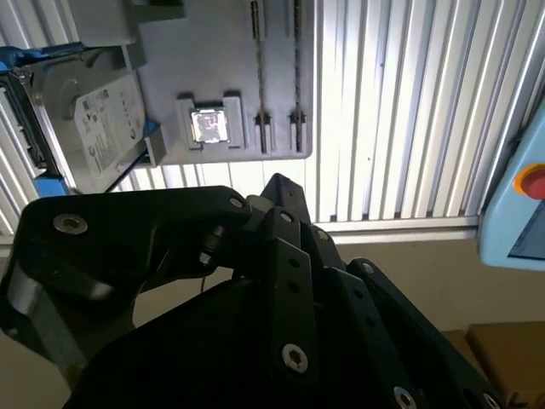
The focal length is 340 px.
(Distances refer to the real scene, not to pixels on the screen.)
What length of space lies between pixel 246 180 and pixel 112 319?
32.8 centimetres

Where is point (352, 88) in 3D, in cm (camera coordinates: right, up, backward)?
(8.2, 11.7, -33.9)

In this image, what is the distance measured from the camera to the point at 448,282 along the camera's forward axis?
1.614 ft

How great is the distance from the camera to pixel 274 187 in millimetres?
150

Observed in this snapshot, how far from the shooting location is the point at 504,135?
0.363m

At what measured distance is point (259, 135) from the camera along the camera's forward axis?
0.346 m

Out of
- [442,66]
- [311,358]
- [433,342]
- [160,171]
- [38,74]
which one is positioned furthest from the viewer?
[160,171]

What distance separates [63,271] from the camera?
64 mm

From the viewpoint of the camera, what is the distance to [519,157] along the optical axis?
1.143 feet

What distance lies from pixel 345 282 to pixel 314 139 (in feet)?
0.952

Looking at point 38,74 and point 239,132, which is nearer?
point 38,74

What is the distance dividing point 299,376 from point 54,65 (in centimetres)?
24.0

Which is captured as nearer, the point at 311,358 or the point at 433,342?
the point at 311,358

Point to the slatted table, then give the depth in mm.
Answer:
(400,103), 346 mm

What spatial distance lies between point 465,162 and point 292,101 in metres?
0.211

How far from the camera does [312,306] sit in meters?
0.079

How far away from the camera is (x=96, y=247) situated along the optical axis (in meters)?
0.070

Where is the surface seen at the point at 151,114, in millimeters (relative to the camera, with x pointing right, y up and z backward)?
(-124, 92, -345)
